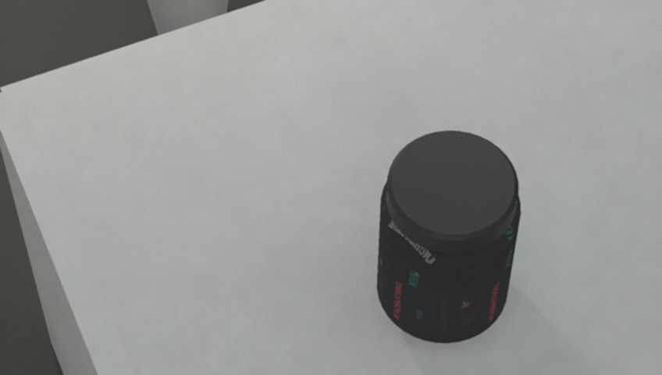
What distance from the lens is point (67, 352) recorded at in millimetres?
1063

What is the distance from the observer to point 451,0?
100.9 cm

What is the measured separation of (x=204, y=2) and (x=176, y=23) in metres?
0.030

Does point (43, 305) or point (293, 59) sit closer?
point (293, 59)

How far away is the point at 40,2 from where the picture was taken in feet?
4.431

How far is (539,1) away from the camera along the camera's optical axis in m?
1.008

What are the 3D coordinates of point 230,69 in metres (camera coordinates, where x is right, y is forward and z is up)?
(-0.053, 0.983, 0.062)

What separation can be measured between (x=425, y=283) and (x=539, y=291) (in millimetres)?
89

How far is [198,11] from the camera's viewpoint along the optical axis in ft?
4.180

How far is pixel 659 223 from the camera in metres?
0.931

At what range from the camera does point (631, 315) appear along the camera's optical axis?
903 millimetres

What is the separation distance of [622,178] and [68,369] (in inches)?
14.50

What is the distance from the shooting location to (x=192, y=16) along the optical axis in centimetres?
127.8

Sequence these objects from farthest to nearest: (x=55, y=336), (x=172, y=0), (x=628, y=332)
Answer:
(x=172, y=0)
(x=55, y=336)
(x=628, y=332)

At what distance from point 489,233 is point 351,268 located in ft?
0.387

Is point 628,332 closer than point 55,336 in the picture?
Yes

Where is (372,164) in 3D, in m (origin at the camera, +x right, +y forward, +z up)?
(0.021, 0.950, 0.012)

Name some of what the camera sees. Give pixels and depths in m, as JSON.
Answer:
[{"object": "jar", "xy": [447, 236], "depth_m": 0.813}]
